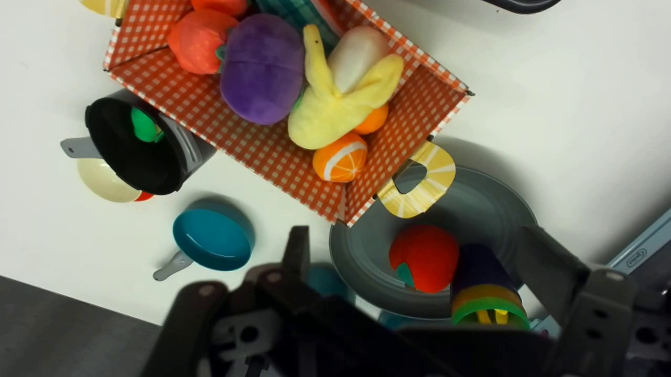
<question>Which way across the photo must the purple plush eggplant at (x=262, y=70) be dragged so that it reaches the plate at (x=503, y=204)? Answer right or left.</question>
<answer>right</answer>
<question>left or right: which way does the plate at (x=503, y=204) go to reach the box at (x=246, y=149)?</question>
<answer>left</answer>
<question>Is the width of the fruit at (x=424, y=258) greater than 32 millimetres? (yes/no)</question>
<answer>yes</answer>
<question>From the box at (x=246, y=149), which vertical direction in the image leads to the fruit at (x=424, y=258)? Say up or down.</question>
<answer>down</answer>
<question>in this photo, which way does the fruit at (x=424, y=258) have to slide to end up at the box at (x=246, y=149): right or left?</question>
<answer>left</answer>
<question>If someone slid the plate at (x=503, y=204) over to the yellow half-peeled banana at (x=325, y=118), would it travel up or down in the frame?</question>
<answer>up</answer>
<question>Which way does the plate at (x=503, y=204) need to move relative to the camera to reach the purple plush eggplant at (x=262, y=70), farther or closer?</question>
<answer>closer</answer>
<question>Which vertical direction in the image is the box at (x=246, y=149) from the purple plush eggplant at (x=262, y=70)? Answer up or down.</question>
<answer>down</answer>
